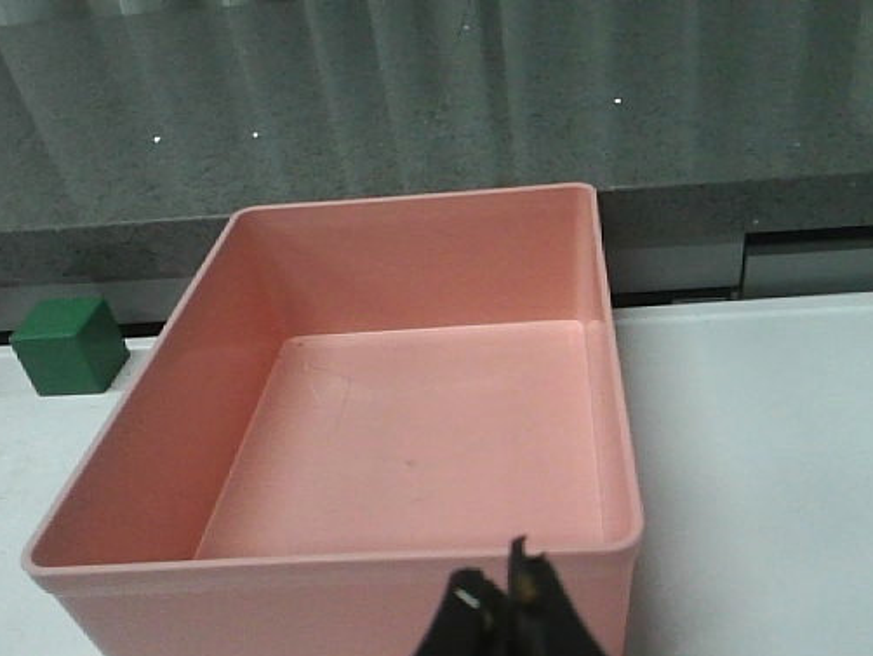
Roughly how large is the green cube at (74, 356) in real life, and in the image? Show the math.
Actual size ≈ 7.2 cm
Edge pixels: (47, 301), (93, 393)
Size in pixels = √((93 - 47)² + (393 - 301)²) = 103 px
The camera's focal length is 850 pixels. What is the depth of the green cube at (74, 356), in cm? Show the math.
Distance from the camera = focal length · actual size / size in pixels = 850 · 7.2 / 103 = 59.4 cm
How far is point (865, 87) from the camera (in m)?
0.669
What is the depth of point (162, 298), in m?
0.632
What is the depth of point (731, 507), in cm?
45.8
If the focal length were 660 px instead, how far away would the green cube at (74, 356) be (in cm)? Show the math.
Distance from the camera = focal length · actual size / size in pixels = 660 · 7.2 / 103 = 46.1 cm
